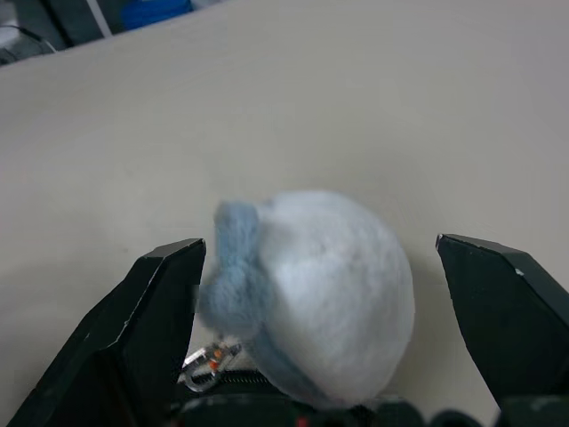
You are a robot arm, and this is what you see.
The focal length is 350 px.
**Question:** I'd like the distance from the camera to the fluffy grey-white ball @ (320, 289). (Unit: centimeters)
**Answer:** 9.2 cm

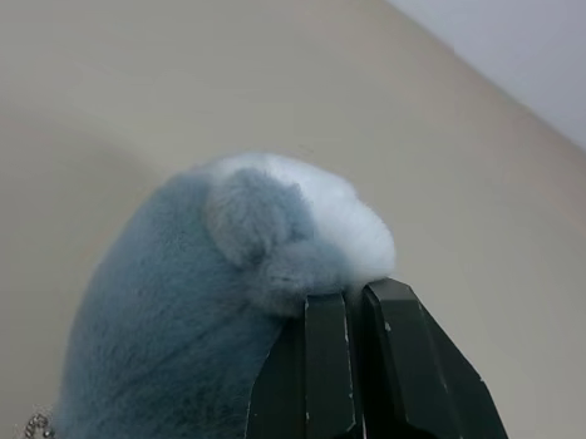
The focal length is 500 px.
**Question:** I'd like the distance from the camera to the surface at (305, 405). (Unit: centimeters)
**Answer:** 6.2 cm

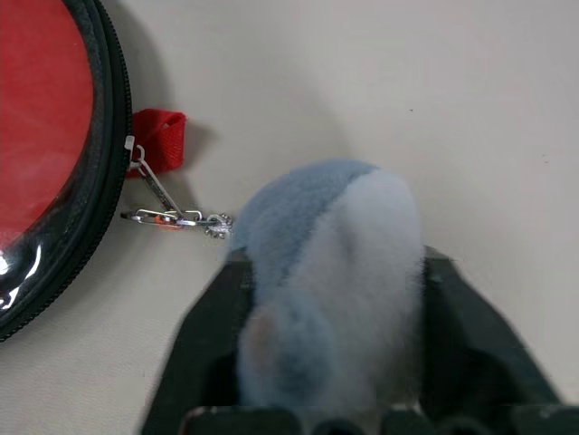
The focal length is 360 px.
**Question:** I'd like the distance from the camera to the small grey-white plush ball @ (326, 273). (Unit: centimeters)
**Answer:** 7.0 cm

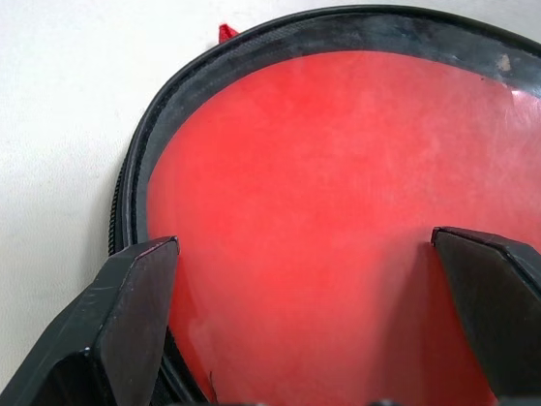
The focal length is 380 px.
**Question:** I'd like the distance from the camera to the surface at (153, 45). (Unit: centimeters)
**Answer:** 16.6 cm

